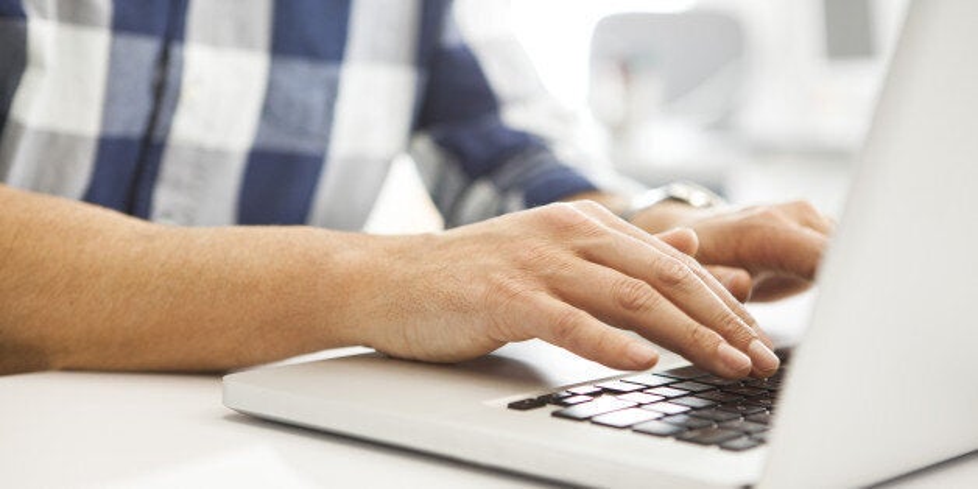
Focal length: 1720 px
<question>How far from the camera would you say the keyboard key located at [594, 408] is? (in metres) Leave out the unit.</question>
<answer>0.676</answer>
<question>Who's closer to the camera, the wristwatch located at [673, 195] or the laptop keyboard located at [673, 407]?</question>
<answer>laptop keyboard</answer>
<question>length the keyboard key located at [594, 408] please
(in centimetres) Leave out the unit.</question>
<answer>3.2</answer>
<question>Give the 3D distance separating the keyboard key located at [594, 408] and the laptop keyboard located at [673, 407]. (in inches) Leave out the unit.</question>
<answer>1.3</answer>
